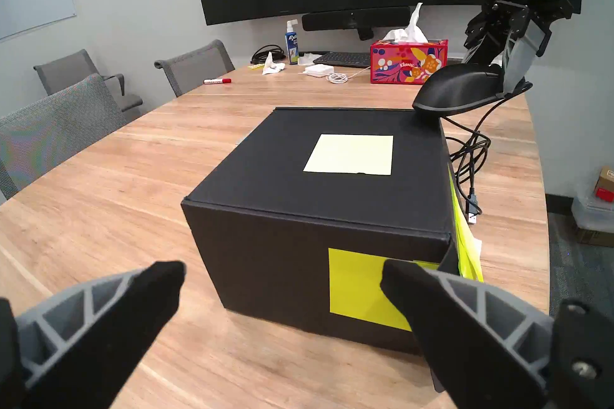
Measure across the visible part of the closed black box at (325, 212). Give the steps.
Physical size ≈ 26.1 cm
Endpoints: (300, 329), (349, 107)
Apparent size = sqrt((349 - 300)^2 + (329 - 107)^2) = 227 px
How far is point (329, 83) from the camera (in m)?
1.03
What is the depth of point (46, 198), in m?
0.62
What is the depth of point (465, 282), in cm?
8.3
